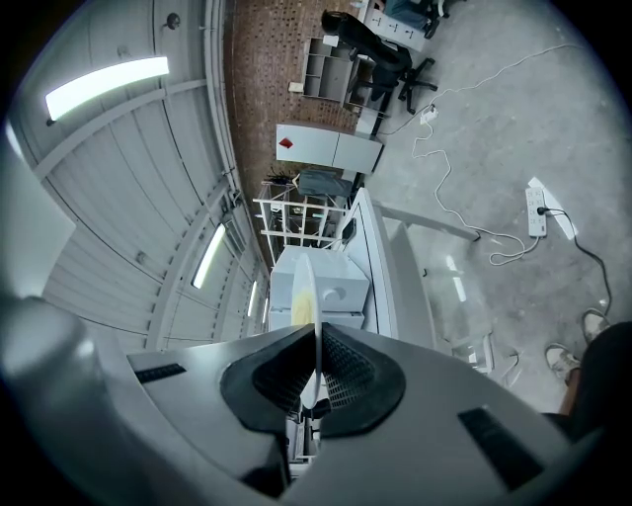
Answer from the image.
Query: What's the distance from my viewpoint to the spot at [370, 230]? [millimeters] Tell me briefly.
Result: The estimated depth of the spot at [370, 230] from the camera is 420 mm.
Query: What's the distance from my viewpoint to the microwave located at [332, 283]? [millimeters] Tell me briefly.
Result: The estimated depth of the microwave located at [332, 283] from the camera is 345 mm.
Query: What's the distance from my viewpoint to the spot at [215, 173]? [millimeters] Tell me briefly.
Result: The estimated depth of the spot at [215, 173] from the camera is 2442 mm.
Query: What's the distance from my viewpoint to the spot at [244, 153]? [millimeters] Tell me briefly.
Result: The estimated depth of the spot at [244, 153] from the camera is 2381 mm.
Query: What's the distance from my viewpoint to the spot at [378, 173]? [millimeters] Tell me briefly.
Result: The estimated depth of the spot at [378, 173] from the camera is 1958 mm.
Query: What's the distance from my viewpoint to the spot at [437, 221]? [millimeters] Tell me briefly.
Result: The estimated depth of the spot at [437, 221] from the camera is 557 mm.
